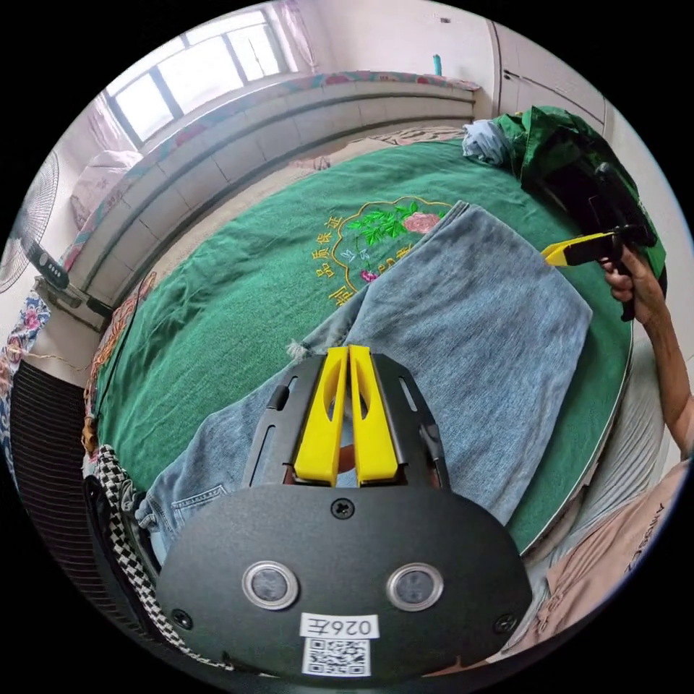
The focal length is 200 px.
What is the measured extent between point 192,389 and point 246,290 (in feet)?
0.795

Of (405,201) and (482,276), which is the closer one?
(482,276)

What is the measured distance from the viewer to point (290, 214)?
0.456 meters

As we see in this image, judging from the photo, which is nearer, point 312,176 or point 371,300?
point 371,300

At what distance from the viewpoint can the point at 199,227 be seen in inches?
24.13

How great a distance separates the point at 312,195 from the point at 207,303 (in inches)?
16.13

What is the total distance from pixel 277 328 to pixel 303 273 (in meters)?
0.129

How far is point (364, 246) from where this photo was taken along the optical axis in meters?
0.391

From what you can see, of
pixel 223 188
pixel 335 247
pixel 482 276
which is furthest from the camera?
pixel 223 188

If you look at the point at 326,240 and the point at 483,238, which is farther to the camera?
the point at 326,240

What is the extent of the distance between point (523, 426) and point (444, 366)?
0.152 metres

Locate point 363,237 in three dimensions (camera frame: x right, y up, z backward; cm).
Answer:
(2.8, 25.1, -39.8)

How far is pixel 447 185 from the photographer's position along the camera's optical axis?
0.431 metres

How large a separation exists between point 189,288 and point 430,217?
0.645 m

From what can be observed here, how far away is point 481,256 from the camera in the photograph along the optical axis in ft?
0.957

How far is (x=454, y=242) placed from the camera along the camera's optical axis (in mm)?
299

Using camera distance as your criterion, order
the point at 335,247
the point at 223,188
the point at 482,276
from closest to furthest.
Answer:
the point at 482,276 → the point at 335,247 → the point at 223,188

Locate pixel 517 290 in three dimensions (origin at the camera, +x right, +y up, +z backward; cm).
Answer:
(28.8, 10.9, -27.0)

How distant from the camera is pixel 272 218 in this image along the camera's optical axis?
1.508 ft

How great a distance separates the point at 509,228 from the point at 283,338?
48.1 centimetres

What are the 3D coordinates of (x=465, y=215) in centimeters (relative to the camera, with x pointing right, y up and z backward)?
(21.6, 26.1, -29.5)

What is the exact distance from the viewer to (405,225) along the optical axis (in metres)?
0.396

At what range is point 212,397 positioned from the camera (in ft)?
1.068
